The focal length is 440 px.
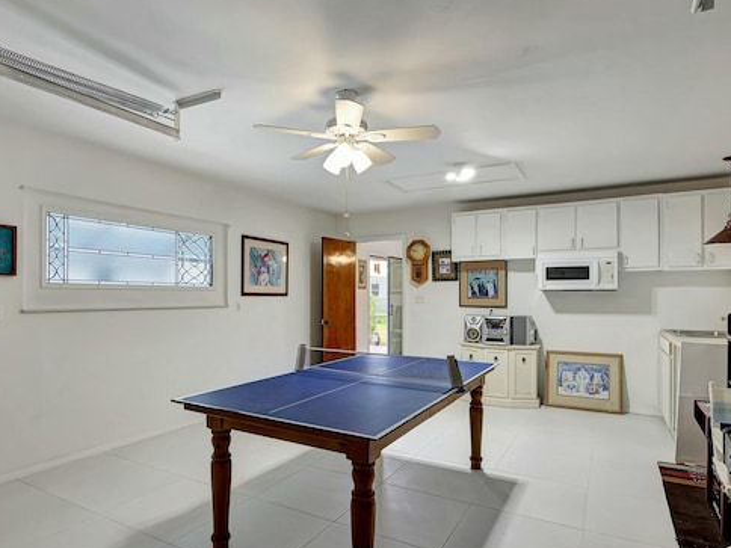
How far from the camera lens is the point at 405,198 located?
5.51 meters

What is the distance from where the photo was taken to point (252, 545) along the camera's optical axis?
7.25ft

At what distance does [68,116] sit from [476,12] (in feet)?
8.68

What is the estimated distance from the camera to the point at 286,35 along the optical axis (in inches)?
79.1

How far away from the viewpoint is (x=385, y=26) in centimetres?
196

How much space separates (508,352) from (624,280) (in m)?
1.48

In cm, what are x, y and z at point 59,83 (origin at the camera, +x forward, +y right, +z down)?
(220, -156, -96)

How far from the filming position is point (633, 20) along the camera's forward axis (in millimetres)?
1956

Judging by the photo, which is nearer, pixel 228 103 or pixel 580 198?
pixel 228 103

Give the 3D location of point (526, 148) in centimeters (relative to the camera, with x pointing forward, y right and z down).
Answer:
(364, 129, -101)

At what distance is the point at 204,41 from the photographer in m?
2.05

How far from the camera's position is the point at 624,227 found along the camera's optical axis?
476cm

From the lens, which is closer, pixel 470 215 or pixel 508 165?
pixel 508 165

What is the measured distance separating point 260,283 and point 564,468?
11.8 feet

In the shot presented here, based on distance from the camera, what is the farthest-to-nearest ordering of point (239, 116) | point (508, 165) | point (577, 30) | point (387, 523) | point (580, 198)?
point (580, 198)
point (508, 165)
point (239, 116)
point (387, 523)
point (577, 30)

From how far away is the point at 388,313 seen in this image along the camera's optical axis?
7.49 meters

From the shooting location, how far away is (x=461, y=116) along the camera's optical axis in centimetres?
297

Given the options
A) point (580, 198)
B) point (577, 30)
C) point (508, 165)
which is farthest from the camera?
point (580, 198)

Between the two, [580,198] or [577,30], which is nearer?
[577,30]

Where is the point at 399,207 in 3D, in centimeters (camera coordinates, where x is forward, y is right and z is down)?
(612, 46, -91)

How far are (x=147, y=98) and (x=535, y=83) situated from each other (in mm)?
2258

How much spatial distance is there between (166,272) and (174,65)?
235 centimetres

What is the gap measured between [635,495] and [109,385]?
396 cm
